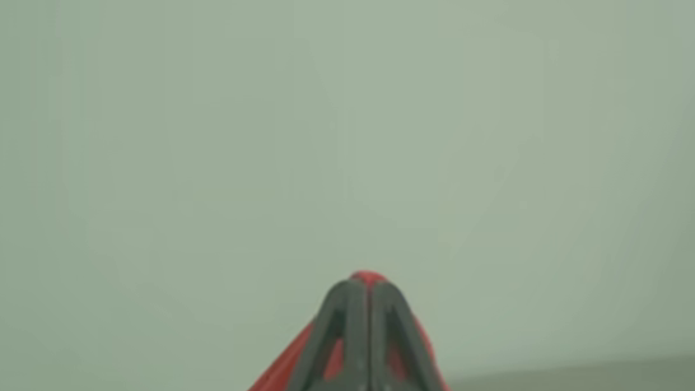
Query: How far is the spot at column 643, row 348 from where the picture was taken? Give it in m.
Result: 1.020m
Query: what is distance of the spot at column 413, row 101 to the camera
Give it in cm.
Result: 65.1cm
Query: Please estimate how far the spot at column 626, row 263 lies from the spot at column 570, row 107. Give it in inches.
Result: 11.7in
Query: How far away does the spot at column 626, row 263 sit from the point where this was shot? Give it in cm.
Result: 91.1cm
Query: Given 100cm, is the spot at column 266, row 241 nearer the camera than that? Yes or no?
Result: yes
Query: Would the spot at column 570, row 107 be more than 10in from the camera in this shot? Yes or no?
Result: yes
